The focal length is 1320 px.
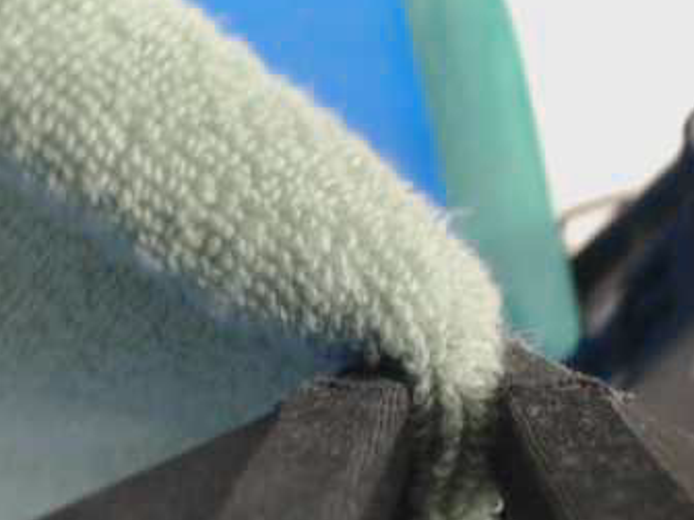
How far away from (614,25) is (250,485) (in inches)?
18.45

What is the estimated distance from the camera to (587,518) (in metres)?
0.098

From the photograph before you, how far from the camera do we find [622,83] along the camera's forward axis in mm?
530

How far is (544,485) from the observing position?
111 millimetres

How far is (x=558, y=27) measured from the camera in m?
0.533

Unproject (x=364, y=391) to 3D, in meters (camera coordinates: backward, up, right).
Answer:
(-0.138, -0.014, 0.002)

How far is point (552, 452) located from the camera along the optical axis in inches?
4.53

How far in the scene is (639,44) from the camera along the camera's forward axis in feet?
1.788

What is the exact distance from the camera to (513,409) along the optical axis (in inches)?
5.17

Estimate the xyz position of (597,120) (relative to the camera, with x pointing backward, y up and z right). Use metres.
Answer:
(-0.514, 0.055, 0.098)

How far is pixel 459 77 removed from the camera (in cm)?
48.1

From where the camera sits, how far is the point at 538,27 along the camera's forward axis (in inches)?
20.79

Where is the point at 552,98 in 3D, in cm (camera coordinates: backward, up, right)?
(-51.2, 6.3, 8.0)
